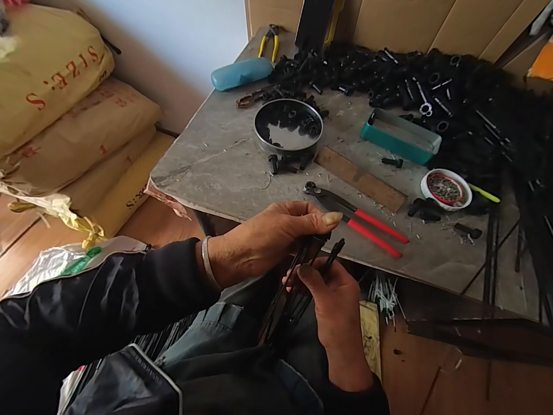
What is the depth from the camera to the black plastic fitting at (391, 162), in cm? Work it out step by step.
Edge pixels: (381, 161), (402, 163)
Physical span across the line of sight: about 4.4 cm
Apparent span = sqrt((402 - 381)^2 + (163 - 161)^2) = 21 px
Focal length: about 230 px
Distance from the camera = focal length * physical span / apparent span = 230 * 4.4 / 21 = 48.2 cm
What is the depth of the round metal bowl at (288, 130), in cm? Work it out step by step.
Edge pixels: (253, 126), (323, 126)
Physical span across the line of sight: about 14.4 cm
Apparent span = 323 - 253 = 70 px
Distance from the camera = focal length * physical span / apparent span = 230 * 14.4 / 70 = 47.3 cm
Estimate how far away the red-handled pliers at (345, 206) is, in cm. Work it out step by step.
Edge pixels: (303, 188), (402, 255)
Physical span across the line of sight: about 20.9 cm
Apparent span = sqrt((402 - 303)^2 + (255 - 188)^2) = 120 px
Distance from the camera = focal length * physical span / apparent span = 230 * 20.9 / 120 = 40.1 cm
